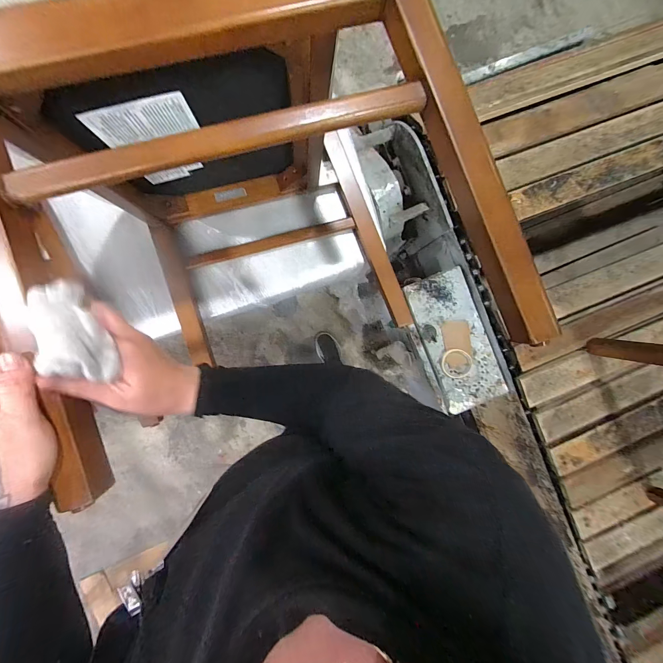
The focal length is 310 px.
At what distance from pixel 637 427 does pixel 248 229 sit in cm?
121.4

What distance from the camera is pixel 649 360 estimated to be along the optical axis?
71.7cm

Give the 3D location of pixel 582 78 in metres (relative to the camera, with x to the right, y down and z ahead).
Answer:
(0.730, -0.736, 0.893)

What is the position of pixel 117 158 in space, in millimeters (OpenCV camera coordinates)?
(-188, -153, 270)

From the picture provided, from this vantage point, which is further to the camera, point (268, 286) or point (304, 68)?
point (268, 286)

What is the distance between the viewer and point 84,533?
135.5cm

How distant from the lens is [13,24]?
260 mm

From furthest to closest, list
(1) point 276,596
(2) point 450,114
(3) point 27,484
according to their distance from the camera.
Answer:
1. (2) point 450,114
2. (3) point 27,484
3. (1) point 276,596

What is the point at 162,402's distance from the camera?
30.8 cm

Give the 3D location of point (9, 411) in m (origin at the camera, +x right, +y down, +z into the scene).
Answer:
(-0.254, 0.063, 0.241)

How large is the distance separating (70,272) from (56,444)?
0.576m

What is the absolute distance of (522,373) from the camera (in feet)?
2.859

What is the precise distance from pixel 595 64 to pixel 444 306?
81.0 centimetres

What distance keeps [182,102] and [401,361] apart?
0.864 metres

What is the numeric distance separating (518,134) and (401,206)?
0.358m

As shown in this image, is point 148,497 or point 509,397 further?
point 148,497

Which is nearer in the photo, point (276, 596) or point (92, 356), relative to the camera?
point (276, 596)

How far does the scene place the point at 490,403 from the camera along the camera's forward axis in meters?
1.053

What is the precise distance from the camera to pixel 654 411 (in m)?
0.881

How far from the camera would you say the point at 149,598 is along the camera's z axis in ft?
0.808

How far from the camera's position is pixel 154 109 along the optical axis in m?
0.401

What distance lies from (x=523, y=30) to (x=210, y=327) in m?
2.051

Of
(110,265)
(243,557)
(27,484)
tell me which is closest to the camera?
(243,557)
